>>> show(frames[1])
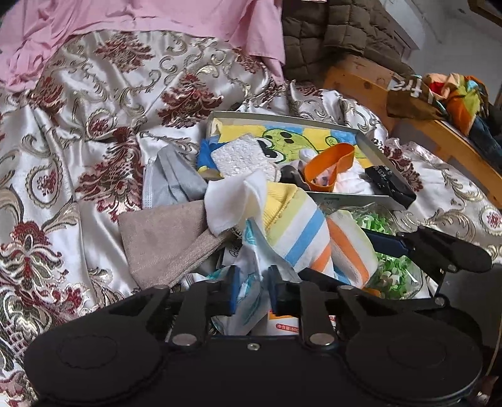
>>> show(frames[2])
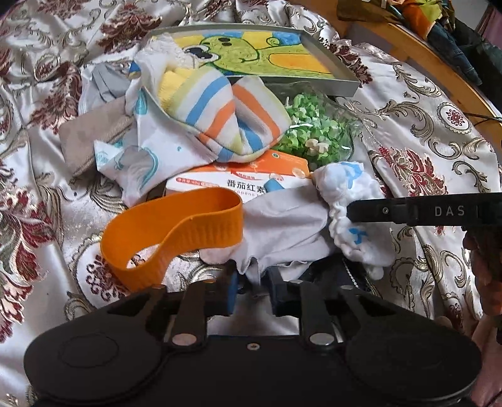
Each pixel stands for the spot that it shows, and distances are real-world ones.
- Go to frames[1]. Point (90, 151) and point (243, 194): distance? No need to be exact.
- From point (90, 151) to point (243, 194) it is 287 mm.
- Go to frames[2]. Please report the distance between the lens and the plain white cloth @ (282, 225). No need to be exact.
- The plain white cloth @ (282, 225) sits 166 mm from the camera.
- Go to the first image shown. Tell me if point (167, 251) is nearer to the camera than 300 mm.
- yes
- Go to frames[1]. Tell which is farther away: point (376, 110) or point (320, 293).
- Between point (320, 293) and point (376, 110), the one that lies farther from the camera is point (376, 110).
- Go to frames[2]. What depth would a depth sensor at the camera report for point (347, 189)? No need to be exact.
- Point (347, 189) has a depth from the camera of 172 mm.
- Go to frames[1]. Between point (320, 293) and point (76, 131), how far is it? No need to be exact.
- Between point (76, 131) and point (320, 293), the distance is 432 mm.
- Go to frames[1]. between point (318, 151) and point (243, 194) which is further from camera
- Between point (318, 151) and point (243, 194), the object deeper in the scene is point (318, 151).
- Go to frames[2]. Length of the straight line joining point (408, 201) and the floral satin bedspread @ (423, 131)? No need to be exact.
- Point (408, 201) and the floral satin bedspread @ (423, 131) are 360 mm apart.
